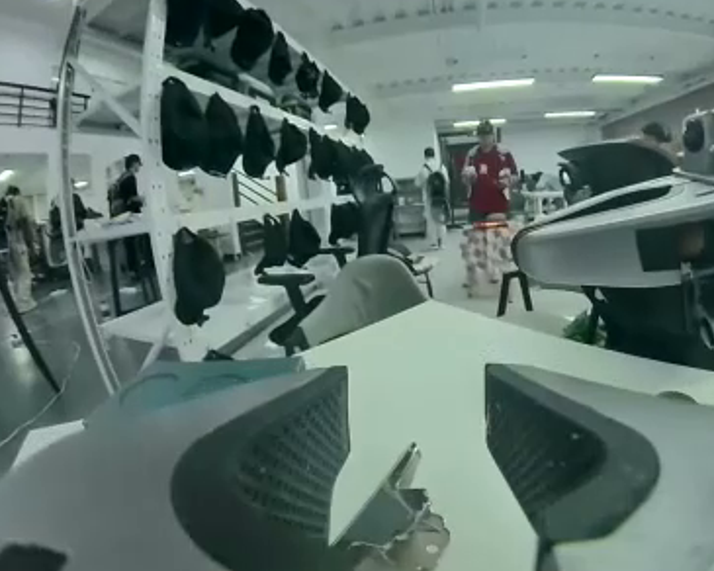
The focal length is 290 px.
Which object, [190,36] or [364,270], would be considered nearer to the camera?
[190,36]

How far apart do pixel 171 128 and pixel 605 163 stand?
3.336ft

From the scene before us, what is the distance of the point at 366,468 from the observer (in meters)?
0.313

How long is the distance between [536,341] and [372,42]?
3683 mm

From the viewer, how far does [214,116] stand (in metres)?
0.814

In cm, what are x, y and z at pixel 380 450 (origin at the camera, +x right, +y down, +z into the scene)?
(2.1, 19.2, 33.3)

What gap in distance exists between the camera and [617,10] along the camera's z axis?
4.900ft

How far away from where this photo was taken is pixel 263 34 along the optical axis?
894mm

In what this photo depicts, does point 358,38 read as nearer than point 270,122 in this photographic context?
No

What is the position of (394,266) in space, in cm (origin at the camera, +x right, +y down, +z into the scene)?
(14.0, -6.9, 113.1)

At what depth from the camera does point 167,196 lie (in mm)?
754

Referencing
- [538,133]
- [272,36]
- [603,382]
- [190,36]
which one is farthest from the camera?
[538,133]

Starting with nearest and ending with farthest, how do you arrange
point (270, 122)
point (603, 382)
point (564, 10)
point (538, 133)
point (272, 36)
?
point (603, 382) < point (272, 36) < point (270, 122) < point (564, 10) < point (538, 133)

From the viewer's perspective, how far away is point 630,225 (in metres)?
0.078

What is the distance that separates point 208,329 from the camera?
1.051 m

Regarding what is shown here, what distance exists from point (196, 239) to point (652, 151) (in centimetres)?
107.5

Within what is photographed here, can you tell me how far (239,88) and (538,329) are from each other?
5.503 ft

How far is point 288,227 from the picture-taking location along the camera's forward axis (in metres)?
1.347

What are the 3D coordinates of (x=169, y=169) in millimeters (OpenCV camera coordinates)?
(-538, -297, 749)

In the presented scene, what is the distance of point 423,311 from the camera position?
25.97 inches

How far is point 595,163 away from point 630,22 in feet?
12.082

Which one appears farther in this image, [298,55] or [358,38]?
[358,38]

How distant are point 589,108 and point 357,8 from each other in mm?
4229
